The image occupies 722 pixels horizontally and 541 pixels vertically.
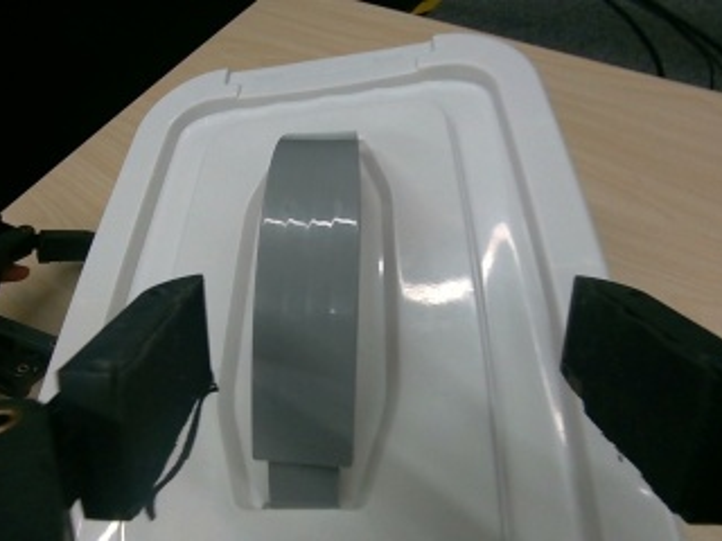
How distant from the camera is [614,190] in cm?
31.4

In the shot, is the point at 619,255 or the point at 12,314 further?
the point at 12,314

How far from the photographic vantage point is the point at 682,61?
126.0 cm

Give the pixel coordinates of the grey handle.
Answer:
[310,296]

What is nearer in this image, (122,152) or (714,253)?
(714,253)

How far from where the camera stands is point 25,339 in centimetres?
25.1

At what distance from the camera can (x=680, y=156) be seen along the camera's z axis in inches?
12.61

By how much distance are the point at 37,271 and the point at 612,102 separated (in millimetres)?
437

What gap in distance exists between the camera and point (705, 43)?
1.278 m

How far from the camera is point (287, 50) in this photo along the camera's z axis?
1.477 feet

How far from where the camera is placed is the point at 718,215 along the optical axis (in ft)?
0.965

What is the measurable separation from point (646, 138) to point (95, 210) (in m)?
0.403

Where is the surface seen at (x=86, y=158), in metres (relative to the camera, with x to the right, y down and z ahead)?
(-0.237, -0.097, 0.413)

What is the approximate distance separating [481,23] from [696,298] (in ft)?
4.679

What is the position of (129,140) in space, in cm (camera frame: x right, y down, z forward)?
(-20.0, -11.2, 41.5)

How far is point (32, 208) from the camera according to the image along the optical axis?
391 mm

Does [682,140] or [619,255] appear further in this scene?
[682,140]

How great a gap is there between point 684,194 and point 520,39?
1281mm
